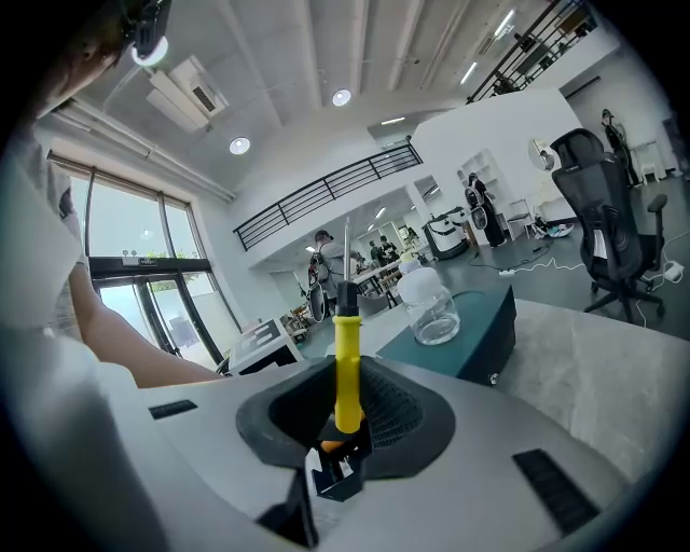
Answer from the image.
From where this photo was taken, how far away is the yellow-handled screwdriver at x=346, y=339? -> 0.10 metres
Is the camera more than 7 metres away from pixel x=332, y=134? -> no
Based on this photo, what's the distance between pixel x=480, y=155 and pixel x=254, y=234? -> 5.64 metres
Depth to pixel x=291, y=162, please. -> 3.80 metres
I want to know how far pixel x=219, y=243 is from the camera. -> 3.28 metres
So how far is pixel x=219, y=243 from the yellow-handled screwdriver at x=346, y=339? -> 4.50 metres
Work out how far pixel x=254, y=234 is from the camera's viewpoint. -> 4.10 metres
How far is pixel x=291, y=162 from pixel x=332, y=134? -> 1.42 metres
